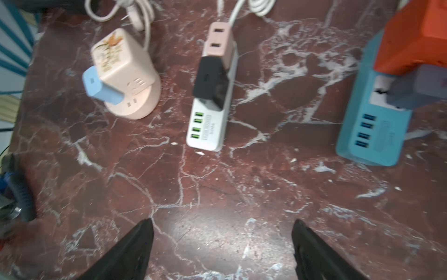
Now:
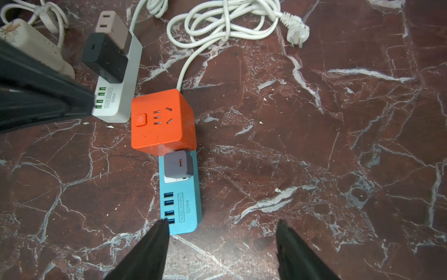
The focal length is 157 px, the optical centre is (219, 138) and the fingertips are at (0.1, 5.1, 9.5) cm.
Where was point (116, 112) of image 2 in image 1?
[216, 146]
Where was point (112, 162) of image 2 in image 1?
[202, 193]
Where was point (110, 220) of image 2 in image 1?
[201, 254]
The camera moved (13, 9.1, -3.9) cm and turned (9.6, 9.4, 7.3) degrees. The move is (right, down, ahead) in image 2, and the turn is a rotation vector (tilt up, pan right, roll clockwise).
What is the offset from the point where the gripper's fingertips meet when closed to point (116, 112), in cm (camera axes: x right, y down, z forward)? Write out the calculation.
Same point in image 1: (216, 146)
Lens distortion: small
Corrected for the turn = (216, 146) rotated by (-9.6, -9.4, -7.3) degrees = (192, 175)
Shift in x = 192 - 116 = 76 px
Pixels from centre = 192 - 219 = -27 px
Depth = (focal length × move right - pixels from centre × move ahead) / shift = (157 × 13 - (-27) × (-3.9)) / 76 = (2041 - 105.3) / 76 = 1935.7 / 76 = 25.5 cm
Right of the camera ≈ -16.7 cm
Down from the camera ≈ -3.9 cm
From the fingertips = (right, down, depth) - fingertips = (-16.7, -3.9, 25.5) - (0.1, 5.1, 9.5) = (-16.8, -9.0, 16.0) cm
Between the fingers? no
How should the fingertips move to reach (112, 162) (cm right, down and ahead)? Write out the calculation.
Same point in image 1: (202, 193)
Lens distortion: small
Corrected for the turn = (202, 193) rotated by (-9.6, -9.4, -7.3) degrees = (183, 231)
Shift in x = 183 - 112 = 71 px
Pixels from centre = 183 - 219 = -36 px
Depth = (focal length × move right - pixels from centre × move ahead) / shift = (157 × 13 - (-36) × (-3.9)) / 71 = (2041 - 140.4) / 71 = 1900.6 / 71 = 26.8 cm
Right of the camera ≈ -18.3 cm
Down from the camera ≈ 3.9 cm
From the fingertips = (right, down, depth) - fingertips = (-18.3, 3.9, 26.8) - (0.1, 5.1, 9.5) = (-18.4, -1.2, 17.3) cm
Between the fingers? no
